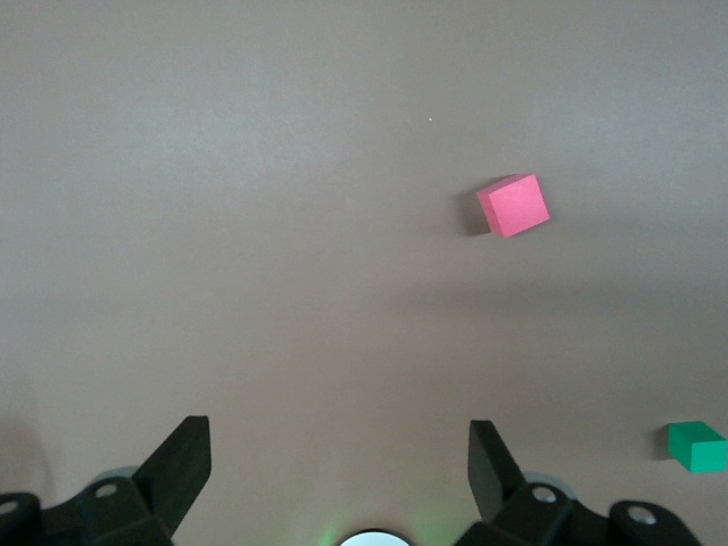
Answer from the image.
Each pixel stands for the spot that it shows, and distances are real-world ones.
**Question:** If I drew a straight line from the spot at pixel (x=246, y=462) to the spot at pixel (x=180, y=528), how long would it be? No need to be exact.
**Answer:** 7 in

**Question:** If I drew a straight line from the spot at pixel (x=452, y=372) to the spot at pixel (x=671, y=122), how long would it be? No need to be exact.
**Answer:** 17 in

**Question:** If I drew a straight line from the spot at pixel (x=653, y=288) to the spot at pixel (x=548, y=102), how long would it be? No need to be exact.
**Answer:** 12 in

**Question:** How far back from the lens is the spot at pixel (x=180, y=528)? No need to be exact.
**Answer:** 28 in

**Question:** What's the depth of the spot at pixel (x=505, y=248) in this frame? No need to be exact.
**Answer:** 24 in

